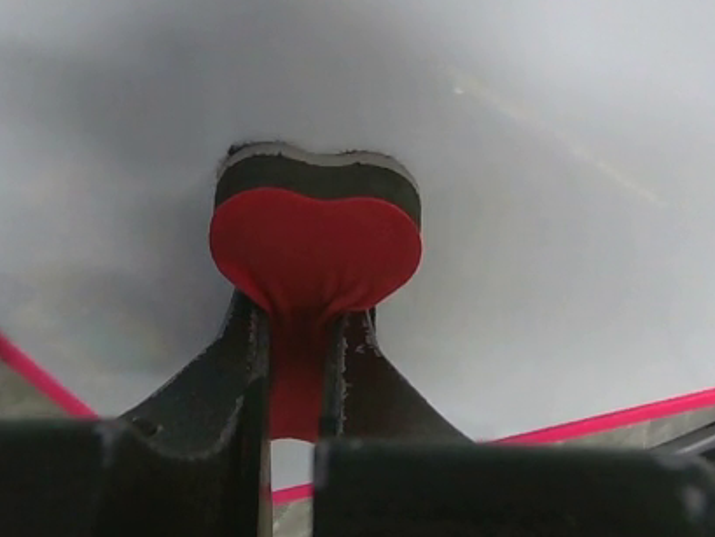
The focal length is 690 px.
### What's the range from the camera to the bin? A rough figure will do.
I'd need a view that shows the bin, and this one doesn't.

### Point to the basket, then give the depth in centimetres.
I can't spot any basket.

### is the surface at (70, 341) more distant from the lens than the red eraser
Yes

